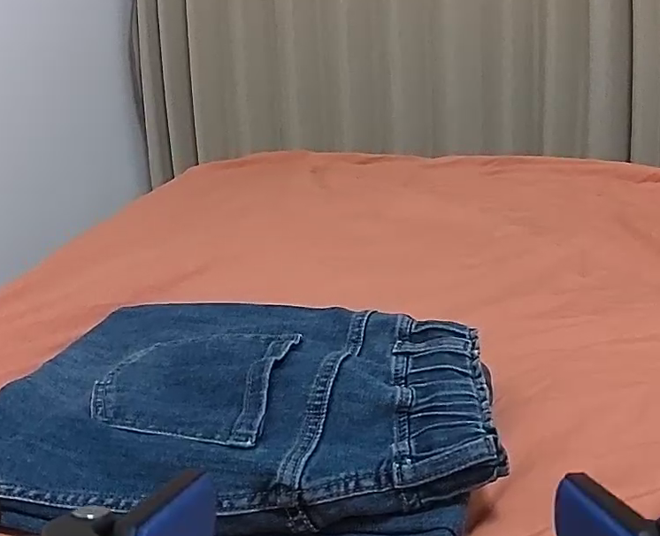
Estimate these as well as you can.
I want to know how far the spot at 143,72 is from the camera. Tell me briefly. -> Roughly 74.7 inches from the viewpoint.
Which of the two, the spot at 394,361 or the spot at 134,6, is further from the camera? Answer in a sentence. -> That would be the spot at 134,6.
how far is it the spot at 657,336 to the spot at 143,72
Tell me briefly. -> ~68.7 inches
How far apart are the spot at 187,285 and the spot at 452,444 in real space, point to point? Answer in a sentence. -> That's roughly 17.0 inches.
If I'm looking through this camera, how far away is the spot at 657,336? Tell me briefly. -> Roughly 21.0 inches.
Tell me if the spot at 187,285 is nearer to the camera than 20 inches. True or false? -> False
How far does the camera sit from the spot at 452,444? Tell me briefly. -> Maybe 13.5 inches.
